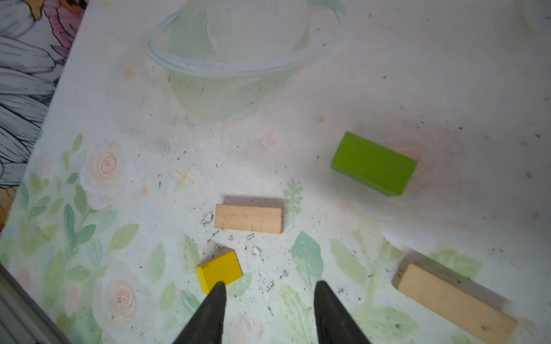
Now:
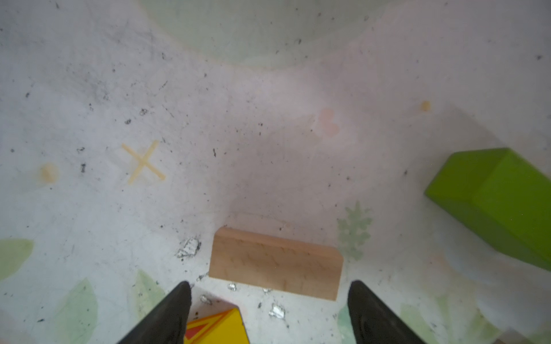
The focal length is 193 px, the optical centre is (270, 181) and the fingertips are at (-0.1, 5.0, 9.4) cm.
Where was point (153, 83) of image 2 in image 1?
[188, 138]
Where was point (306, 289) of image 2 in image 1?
[263, 229]
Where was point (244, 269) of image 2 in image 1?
[231, 220]
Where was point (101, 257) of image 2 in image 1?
[167, 229]
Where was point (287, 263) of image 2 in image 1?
[252, 215]
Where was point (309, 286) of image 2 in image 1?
[265, 226]
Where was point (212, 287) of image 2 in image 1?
[220, 239]
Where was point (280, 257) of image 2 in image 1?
[248, 212]
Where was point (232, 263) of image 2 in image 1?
[225, 218]
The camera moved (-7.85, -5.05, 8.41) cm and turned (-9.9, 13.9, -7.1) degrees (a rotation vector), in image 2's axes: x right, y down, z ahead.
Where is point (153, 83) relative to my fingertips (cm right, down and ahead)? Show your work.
In image 1: (188, 138)
Lens distortion: small
Without the rotation = (188, 138) rotated by (9.9, -13.9, 7.1) degrees = (127, 76)
Shift in x = 127 - 153 = -26 px
Pixels from centre = 127 - 270 = -143 px
Depth = (focal length * move right - pixels from centre * move ahead) / shift = (193 * (-7.85) - (-143) * 8.41) / (-26) = (-1515.05 - (-1202.63)) / (-26) = -312.42 / (-26) = 12.0 cm
Right of the camera ~ -7.2 cm
Down from the camera ~ -5.8 cm
From the fingertips = (right, down, depth) - fingertips = (-7.2, -5.8, 12.0) - (-0.1, 5.0, 9.4) = (-7.1, -10.8, 2.6) cm
Between the fingers? no
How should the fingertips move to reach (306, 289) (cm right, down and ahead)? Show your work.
In image 1: (263, 229)
Lens distortion: small
Without the rotation = (263, 229) rotated by (9.9, -13.9, 7.1) degrees = (212, 192)
Shift in y = 192 - 289 = -97 px
Pixels from centre = 192 - 181 = 11 px
Depth = (focal length * move down - pixels from centre * move ahead) / shift = (193 * (-5.05) - 11 * 8.41) / (-97) = (-974.65 - 92.51) / (-97) = -1067.16 / (-97) = 11.0 cm
Right of the camera ~ 2.1 cm
Down from the camera ~ 5.7 cm
From the fingertips = (right, down, depth) - fingertips = (2.1, 5.7, 11.0) - (-0.1, 5.0, 9.4) = (2.2, 0.7, 1.6) cm
Between the fingers? maybe
